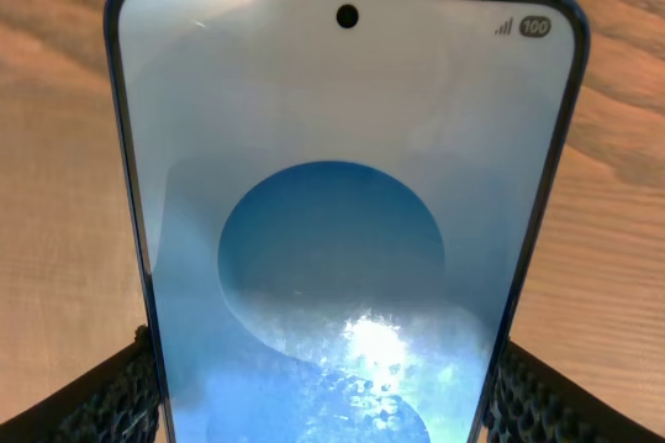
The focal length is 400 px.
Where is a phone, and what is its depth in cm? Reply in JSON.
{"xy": [343, 125], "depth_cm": 6.6}
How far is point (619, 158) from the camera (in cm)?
13.2
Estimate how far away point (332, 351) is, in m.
0.08
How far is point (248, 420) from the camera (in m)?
0.09
